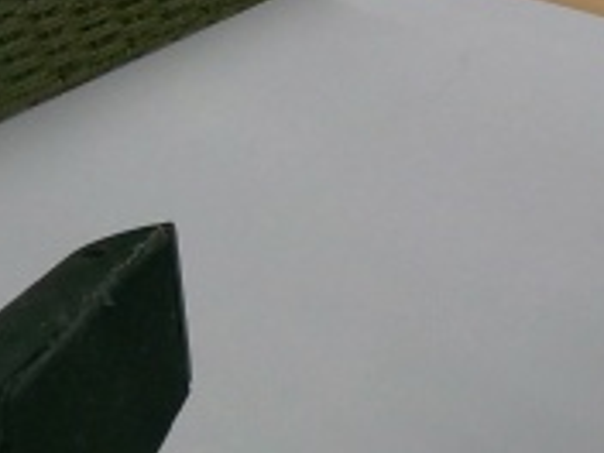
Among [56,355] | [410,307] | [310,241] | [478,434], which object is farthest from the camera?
[310,241]

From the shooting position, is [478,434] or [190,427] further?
[190,427]

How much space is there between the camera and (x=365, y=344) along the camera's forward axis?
274 mm

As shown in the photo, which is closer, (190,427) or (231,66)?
(190,427)

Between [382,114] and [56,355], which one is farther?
[382,114]

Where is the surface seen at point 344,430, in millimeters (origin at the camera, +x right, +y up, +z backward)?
(15, -67, -248)

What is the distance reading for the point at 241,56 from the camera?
471 millimetres

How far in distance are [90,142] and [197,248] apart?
0.118 m

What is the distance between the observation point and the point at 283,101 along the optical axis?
0.420m

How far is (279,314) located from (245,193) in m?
0.083

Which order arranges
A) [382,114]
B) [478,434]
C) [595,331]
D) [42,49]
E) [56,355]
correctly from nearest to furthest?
1. [56,355]
2. [478,434]
3. [595,331]
4. [382,114]
5. [42,49]

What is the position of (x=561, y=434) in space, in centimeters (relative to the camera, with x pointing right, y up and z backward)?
(8.3, -6.7, -23.0)

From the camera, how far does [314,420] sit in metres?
0.253

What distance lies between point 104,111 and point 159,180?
0.085 meters

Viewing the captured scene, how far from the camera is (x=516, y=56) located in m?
0.422

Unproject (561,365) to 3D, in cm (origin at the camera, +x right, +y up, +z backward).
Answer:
(9.1, -4.9, -25.1)

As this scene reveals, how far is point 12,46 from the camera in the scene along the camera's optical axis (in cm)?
43.2

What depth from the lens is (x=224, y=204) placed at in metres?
0.355

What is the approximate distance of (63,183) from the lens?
1.275 ft

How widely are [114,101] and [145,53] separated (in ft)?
0.176

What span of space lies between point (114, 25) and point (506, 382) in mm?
329

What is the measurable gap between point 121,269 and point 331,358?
195 millimetres

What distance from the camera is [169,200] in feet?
1.191
